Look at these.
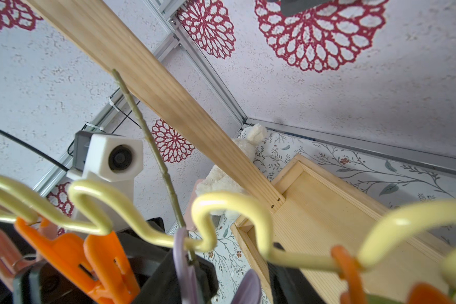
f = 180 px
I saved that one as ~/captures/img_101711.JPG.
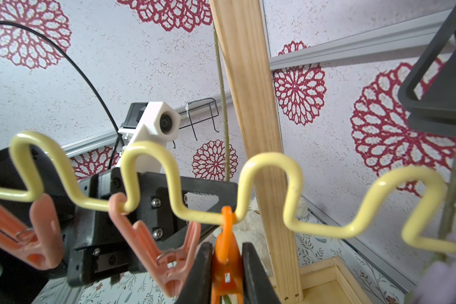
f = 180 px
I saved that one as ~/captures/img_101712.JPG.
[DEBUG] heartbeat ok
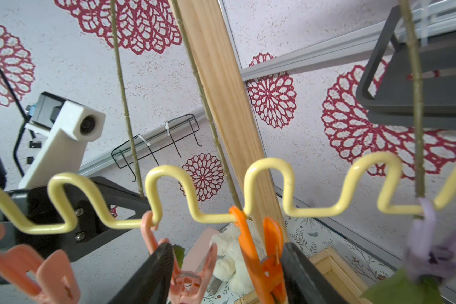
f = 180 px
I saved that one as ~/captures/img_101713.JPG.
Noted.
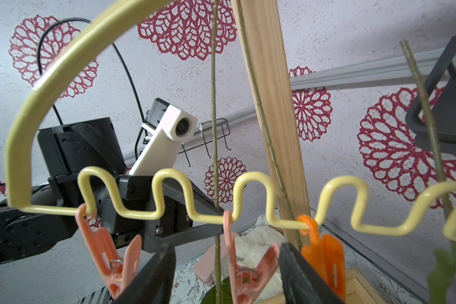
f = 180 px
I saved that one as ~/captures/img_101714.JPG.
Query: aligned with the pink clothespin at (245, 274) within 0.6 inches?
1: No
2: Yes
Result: 1: No
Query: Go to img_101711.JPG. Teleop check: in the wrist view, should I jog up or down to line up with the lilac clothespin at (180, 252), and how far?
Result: 0.5 inches up
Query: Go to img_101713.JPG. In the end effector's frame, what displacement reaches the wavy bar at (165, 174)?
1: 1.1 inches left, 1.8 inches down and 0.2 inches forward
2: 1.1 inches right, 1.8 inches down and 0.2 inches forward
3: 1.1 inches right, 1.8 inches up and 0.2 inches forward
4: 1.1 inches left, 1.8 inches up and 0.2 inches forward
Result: 4: 1.1 inches left, 1.8 inches up and 0.2 inches forward
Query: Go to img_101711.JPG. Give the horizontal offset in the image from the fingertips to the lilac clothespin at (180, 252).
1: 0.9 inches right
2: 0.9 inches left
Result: 2: 0.9 inches left
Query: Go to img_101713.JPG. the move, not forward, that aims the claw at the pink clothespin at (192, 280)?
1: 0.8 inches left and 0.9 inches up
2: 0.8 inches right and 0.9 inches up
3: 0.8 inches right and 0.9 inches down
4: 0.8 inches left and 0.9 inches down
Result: 4: 0.8 inches left and 0.9 inches down
